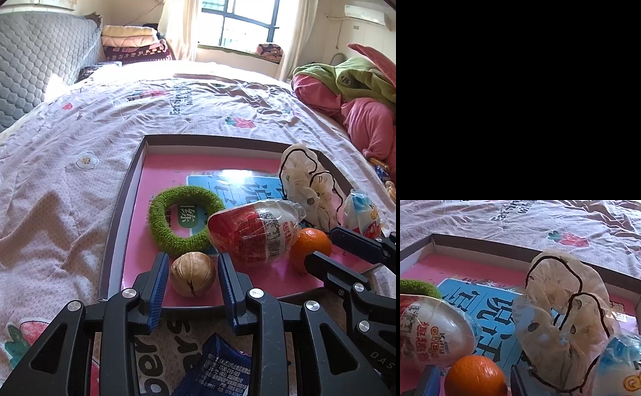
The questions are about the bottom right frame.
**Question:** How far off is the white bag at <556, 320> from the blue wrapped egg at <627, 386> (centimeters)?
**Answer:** They're about 7.5cm apart.

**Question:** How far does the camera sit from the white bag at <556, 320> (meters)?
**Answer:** 0.165m from the camera.

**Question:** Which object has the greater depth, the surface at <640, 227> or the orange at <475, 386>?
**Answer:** That's the surface at <640, 227>.

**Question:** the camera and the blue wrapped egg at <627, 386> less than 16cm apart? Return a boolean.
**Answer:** true

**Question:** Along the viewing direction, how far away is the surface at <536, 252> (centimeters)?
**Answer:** About 27.9cm.

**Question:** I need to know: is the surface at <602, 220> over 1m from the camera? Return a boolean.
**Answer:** false

